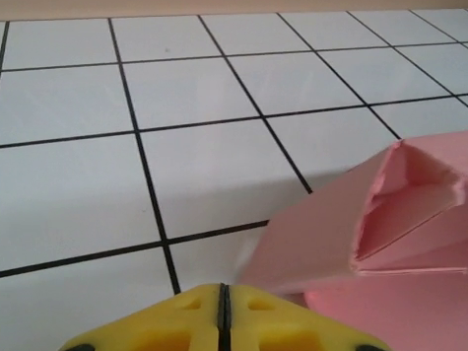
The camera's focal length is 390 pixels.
> In this wrist-cam shot, is the pink paper box near (404,249) on the left or the right side of the fingers?
right
> how far forward must the claw go to be level with the pink paper box near (404,249)
108 millimetres
